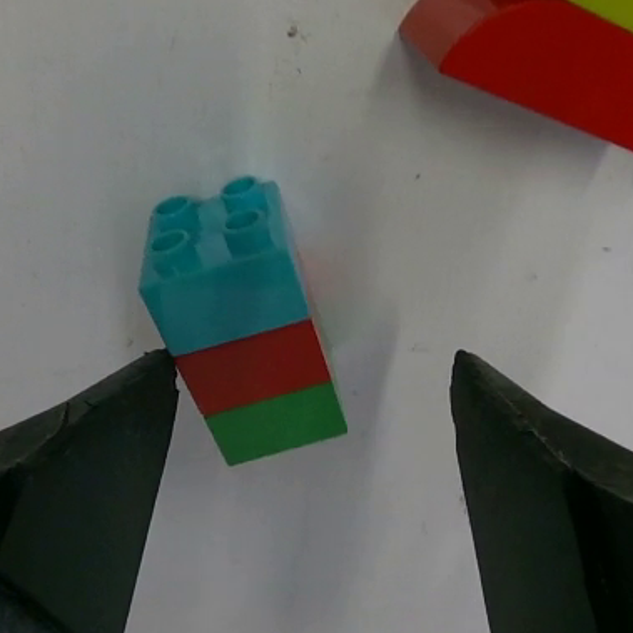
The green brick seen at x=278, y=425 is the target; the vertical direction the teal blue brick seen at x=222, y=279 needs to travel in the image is down.
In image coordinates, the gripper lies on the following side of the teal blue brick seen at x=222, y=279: right.
